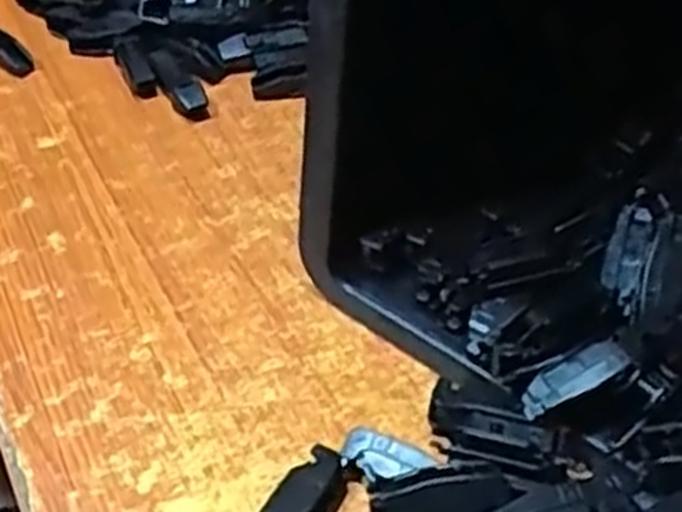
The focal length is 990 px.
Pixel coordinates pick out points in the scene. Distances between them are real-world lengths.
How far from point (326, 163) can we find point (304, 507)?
0.130 m

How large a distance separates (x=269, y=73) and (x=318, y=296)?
15.4 cm

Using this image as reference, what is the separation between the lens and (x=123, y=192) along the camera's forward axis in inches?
19.50

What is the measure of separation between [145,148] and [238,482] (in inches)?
7.90

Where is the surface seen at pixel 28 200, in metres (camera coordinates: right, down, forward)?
(-0.157, -0.027, 0.483)

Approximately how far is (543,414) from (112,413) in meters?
0.170

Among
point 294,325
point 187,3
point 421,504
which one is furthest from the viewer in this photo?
point 187,3

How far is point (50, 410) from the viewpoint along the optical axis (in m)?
0.406

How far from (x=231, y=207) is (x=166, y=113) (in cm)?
8.0

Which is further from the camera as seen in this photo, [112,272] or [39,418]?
[112,272]

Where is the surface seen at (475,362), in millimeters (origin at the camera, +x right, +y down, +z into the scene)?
(54, 43, 417)

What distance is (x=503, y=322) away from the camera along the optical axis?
0.401 metres

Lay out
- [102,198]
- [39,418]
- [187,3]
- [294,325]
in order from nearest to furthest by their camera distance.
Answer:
[39,418], [294,325], [102,198], [187,3]

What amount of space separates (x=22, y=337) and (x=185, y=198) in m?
0.112

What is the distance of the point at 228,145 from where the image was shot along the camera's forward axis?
52.3cm

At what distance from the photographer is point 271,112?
1.785ft

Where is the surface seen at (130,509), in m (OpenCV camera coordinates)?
(-0.081, 0.097, 0.379)

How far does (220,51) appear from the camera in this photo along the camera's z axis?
55.9 centimetres

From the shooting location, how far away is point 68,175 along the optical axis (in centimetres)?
50.0

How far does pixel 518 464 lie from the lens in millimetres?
374

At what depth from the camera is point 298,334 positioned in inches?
17.43

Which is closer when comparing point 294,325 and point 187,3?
point 294,325

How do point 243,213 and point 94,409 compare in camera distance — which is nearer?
point 94,409
